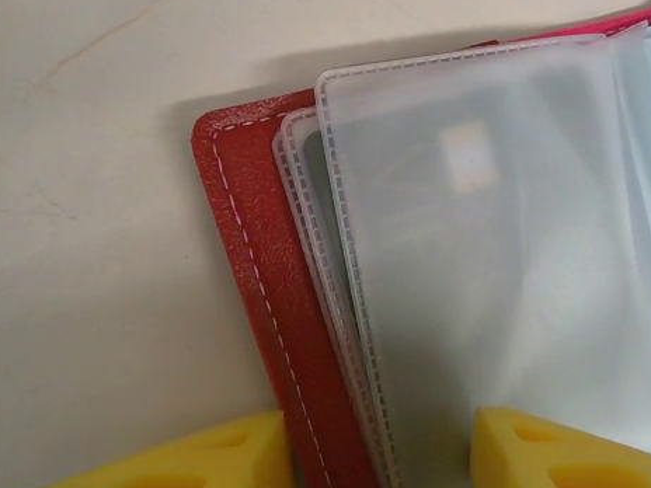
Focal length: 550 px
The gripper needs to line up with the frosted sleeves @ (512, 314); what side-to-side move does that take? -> 2.4 centimeters to the right.
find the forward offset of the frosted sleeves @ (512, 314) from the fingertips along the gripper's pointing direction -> 1.4 centimeters.
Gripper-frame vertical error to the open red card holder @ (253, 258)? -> 2.8 centimeters up.
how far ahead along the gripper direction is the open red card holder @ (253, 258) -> 1.1 centimeters.
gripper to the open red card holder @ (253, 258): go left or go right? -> Left.
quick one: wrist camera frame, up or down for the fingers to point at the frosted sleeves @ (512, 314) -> Up.
